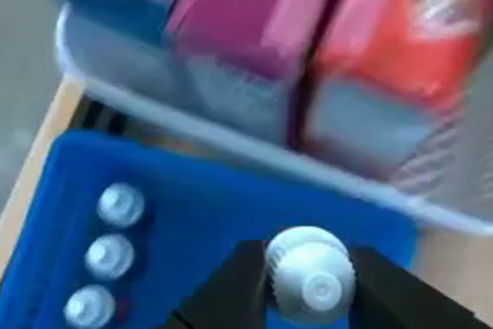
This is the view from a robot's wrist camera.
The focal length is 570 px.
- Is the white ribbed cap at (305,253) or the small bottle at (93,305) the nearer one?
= white ribbed cap
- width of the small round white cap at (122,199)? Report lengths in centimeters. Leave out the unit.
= 1.9
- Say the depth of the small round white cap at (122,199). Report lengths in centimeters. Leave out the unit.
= 23.8
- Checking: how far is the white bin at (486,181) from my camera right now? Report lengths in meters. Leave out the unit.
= 0.251
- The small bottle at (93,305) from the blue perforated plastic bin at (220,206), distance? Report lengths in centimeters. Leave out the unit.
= 7.1
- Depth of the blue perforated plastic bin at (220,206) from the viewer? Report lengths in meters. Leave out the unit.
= 0.263
